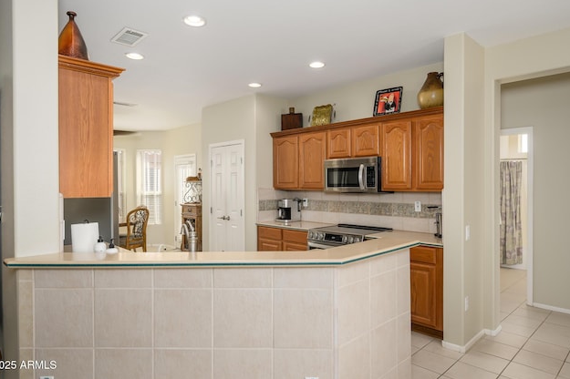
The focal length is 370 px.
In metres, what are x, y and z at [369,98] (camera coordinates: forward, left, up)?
(4.52, -1.05, 1.12)

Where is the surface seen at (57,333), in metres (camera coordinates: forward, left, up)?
(1.88, 1.18, -0.75)

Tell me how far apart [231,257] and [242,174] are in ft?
11.3

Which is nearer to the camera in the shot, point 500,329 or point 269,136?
point 500,329

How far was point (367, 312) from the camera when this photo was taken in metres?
2.12

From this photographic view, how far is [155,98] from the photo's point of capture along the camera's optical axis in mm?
5379

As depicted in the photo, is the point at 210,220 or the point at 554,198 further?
the point at 210,220

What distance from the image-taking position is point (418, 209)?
406cm

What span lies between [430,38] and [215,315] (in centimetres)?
291

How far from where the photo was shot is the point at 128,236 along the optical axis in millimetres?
5815

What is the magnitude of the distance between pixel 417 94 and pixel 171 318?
3490 millimetres

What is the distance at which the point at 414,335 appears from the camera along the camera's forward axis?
11.6ft

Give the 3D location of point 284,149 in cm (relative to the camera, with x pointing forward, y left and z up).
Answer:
(517, 1, 56)

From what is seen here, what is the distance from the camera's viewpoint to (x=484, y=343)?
3330 millimetres

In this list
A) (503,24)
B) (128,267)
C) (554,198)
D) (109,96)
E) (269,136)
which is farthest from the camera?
(269,136)

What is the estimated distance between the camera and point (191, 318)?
1.87 meters

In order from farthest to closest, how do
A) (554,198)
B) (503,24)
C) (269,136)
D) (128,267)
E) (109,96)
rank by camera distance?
(269,136), (554,198), (503,24), (109,96), (128,267)

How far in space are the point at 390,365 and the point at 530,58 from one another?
281 cm

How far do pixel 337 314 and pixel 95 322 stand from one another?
1249 mm

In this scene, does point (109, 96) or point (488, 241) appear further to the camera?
point (488, 241)

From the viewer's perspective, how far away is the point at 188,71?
161 inches

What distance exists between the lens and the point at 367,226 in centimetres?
453

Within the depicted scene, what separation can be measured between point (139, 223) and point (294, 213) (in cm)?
274
